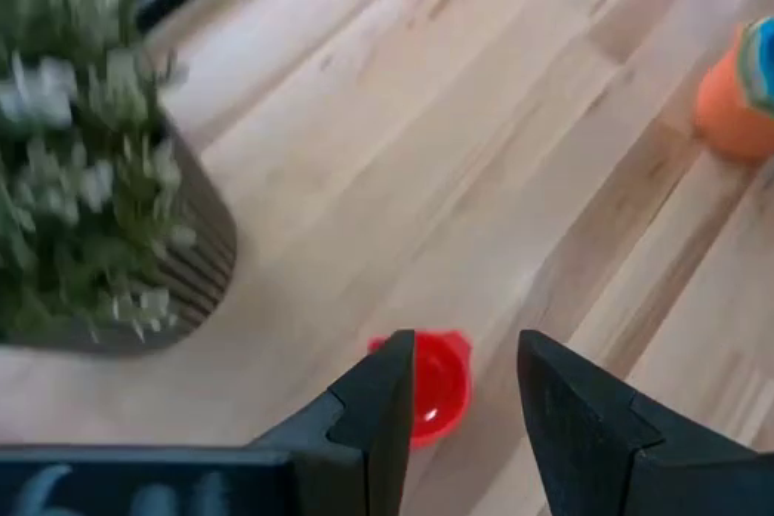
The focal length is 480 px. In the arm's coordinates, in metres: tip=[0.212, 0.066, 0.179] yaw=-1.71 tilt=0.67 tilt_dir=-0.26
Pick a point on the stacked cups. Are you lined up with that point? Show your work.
Stacked cups: pixel (759, 90)
Where the gripper would land if lowered vertically: (416, 397)
Gap right in the image: about 0.215 m
Gap up in the image: about 0.189 m
Image right, in the arm's axes = (cos(yaw), sin(yaw)) = (cos(-1.71), sin(-1.71)) = (-0.139, -0.990)
Image up, in the arm's axes = (-sin(yaw), cos(yaw)) = (0.990, -0.139)
Move = gap right * image right + gap up * image up = 0.215 * (-0.139, -0.990) + 0.189 * (0.990, -0.139) = (0.157, -0.239) m
New position = tip + move = (0.212, 0.066) + (0.157, -0.239) = (0.369, -0.173) m
Distance to move = sqrt(0.157^2 + (-0.239)^2) = 0.286 m
Lined up (within 0.02 m)? 0.286 >= 0.02, so no
